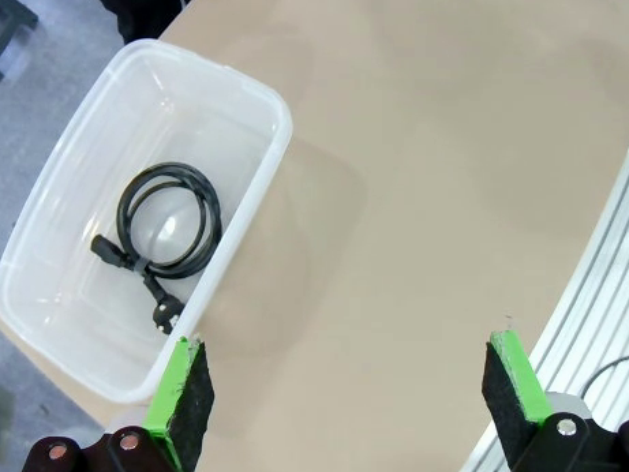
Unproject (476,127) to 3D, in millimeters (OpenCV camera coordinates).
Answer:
(194, -130, 562)

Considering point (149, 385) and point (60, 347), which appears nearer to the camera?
point (149, 385)

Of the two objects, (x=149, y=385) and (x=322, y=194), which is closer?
(x=149, y=385)

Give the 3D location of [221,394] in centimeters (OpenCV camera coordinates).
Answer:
(-10.4, 17.6, 52.5)

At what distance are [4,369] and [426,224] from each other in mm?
1564

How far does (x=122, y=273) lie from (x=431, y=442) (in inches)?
15.59

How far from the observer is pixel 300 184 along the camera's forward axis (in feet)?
1.84

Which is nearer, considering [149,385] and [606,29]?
[149,385]

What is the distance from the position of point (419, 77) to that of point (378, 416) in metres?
0.40

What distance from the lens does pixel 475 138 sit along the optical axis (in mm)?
560

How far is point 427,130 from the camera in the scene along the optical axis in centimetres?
56.4

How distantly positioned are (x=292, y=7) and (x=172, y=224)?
0.32m

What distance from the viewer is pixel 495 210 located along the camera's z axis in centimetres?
54.5

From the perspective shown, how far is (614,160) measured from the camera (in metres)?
0.55

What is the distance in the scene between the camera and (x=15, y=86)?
1608 mm

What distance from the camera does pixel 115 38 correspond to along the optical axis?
1600 millimetres

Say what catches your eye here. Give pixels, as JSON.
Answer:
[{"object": "clear bin", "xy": [272, 126]}]

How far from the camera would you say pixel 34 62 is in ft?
5.31
